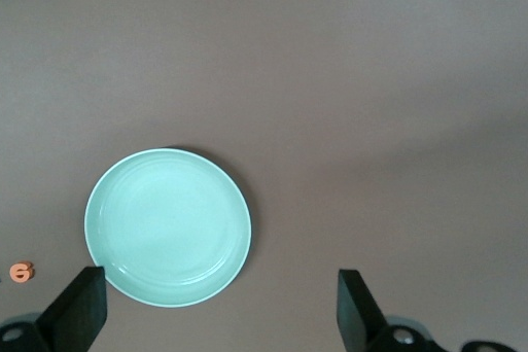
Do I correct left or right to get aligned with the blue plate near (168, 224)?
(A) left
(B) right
A
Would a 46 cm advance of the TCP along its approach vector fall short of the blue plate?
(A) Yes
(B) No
B
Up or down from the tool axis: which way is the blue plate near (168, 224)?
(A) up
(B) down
B
